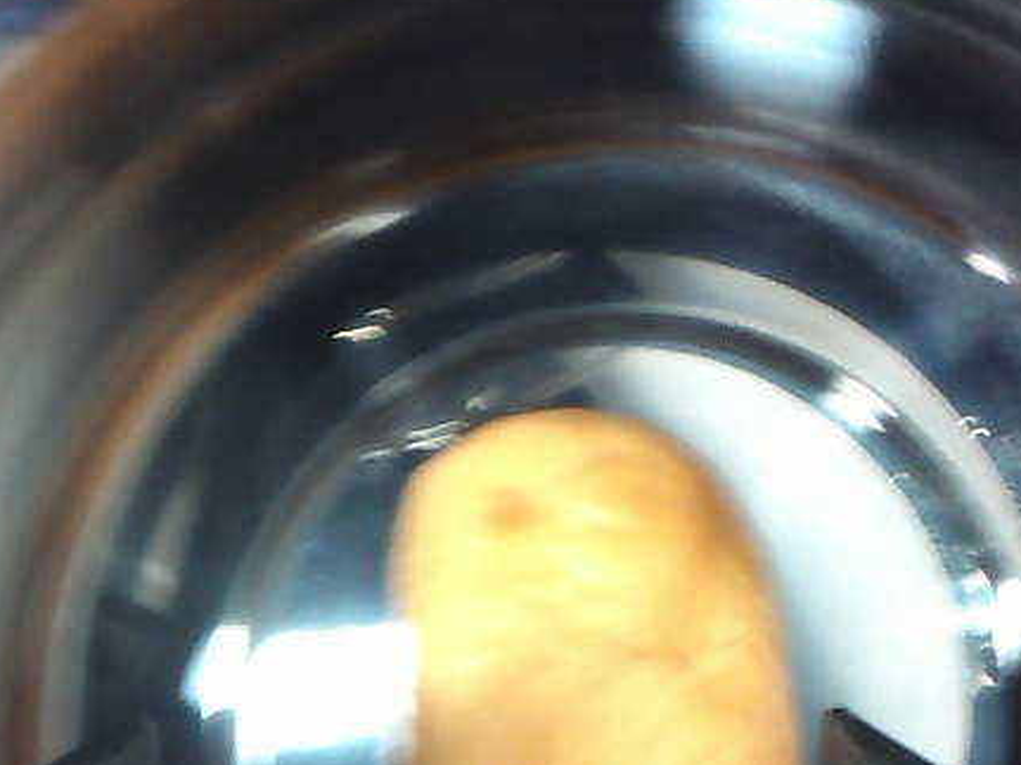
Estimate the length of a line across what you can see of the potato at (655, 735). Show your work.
Physical size ≈ 4.4 cm
Endpoints: (415, 742), (794, 732)
Size in the image = √((794 - 415)² + (742 - 732)²) = 379 px
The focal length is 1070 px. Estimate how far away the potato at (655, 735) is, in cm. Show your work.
Depth = focal length × physical size / size in the image = 1070 × 4.4 / 379 = 12.4 cm
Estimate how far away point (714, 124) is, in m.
0.147
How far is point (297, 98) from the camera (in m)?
0.134
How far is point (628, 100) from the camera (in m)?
0.145
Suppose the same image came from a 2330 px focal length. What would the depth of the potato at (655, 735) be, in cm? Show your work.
Depth = focal length × physical size / size in the image = 2330 × 4.4 / 379 = 27.1 cm
